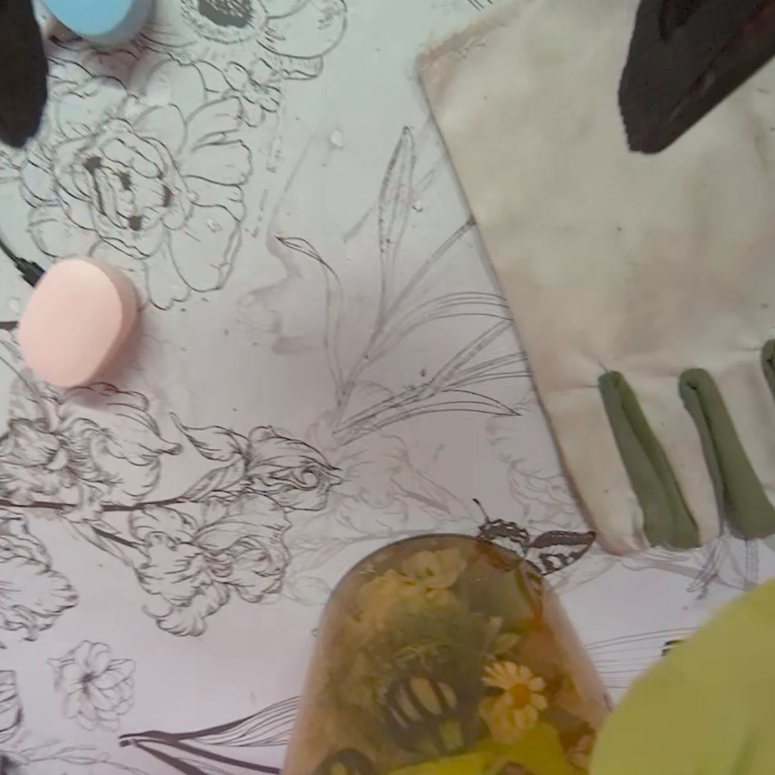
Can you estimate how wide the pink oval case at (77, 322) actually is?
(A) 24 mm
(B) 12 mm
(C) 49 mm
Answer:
(C)
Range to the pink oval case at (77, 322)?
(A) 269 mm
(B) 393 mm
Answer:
(A)
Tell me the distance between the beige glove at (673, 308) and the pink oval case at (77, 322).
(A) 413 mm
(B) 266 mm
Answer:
(B)
